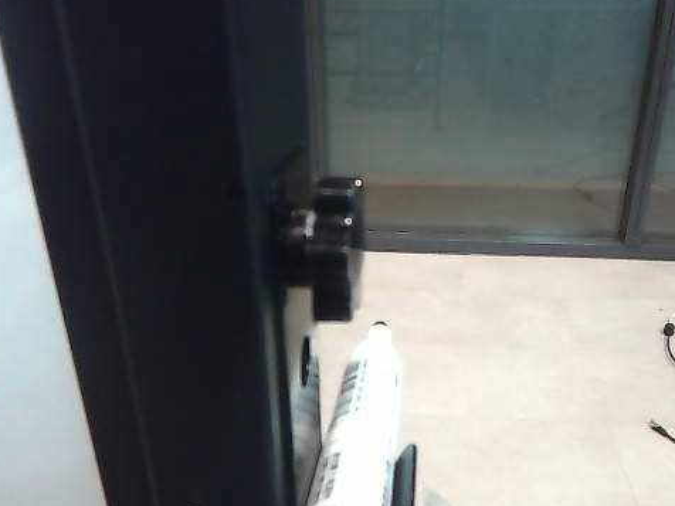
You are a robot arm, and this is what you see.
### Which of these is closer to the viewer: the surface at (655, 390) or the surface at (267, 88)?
the surface at (267, 88)

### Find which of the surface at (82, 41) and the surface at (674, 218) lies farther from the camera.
the surface at (674, 218)

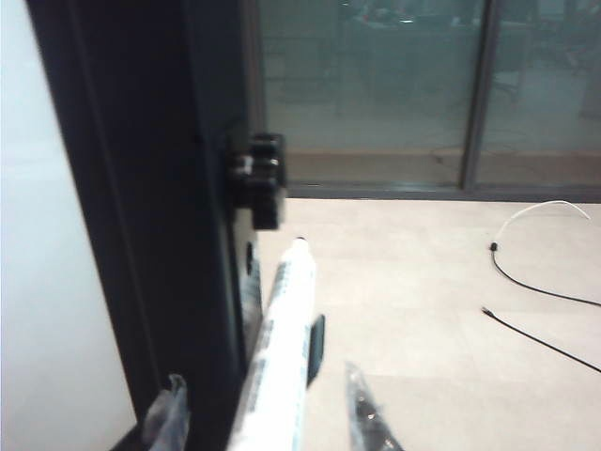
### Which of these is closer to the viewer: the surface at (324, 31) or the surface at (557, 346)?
the surface at (557, 346)

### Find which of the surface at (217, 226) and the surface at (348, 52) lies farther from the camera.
the surface at (348, 52)

